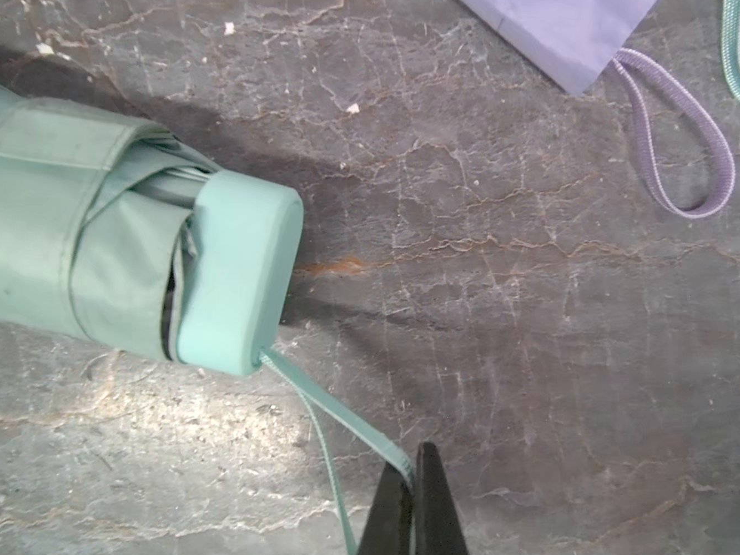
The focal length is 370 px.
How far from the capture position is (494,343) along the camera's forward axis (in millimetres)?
143

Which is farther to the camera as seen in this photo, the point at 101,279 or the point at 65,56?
the point at 65,56

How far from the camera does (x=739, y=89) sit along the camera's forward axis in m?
0.141

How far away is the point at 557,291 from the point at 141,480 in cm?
16.9

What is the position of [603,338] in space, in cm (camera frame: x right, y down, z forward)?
(9.5, 2.3, 14.2)

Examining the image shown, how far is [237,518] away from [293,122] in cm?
13.8

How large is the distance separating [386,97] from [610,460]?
0.162 m

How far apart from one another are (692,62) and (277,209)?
6.99 inches

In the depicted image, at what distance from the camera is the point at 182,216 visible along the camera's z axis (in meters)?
0.102

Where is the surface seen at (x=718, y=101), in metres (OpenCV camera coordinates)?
(0.147, -0.069, 0.142)

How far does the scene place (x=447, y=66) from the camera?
0.144 meters

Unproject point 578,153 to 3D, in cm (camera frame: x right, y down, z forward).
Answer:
(8.5, -4.7, 14.3)

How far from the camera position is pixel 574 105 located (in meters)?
0.143

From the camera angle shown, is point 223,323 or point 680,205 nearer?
point 223,323

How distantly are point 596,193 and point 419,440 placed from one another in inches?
4.57

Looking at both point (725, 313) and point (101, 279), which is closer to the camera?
point (101, 279)

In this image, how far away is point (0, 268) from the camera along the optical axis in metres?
0.100

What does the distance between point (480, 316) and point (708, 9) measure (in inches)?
6.14

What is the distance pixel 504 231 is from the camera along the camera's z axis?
143mm

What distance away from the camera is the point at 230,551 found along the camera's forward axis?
14.4cm

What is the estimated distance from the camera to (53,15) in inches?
5.76
